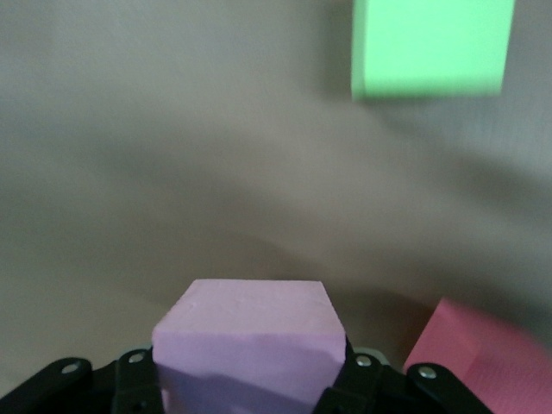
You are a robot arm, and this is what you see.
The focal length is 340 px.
Question: what is distance of the pink block near [247, 341] to the camera
In centimetres, please. Return JSON.
Answer: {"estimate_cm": 10.3}

Question: For the surface at [235, 312] and the surface at [96, 91], whose distance to the camera is larger? Return JSON.
Answer: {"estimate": "surface at [96, 91]"}

Question: The surface at [87, 338] is how far from the camera in centimetres? Return JSON.
Answer: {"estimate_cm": 26.9}

Question: depth of the surface at [167, 126]
In centimetres, please. Return JSON.
Answer: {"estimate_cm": 22.5}

Question: Camera-to-surface at [34, 246] range in centimetres? Return JSON.
Answer: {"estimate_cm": 25.6}

Question: Give me the direct distance from the surface at [87, 338] to the surface at [167, 126]. In centimetres, please. Return JSON.
Answer: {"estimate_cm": 18.5}

Question: Camera-to-surface at [402, 297] range in centimetres? Return JSON.
Answer: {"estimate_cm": 23.2}

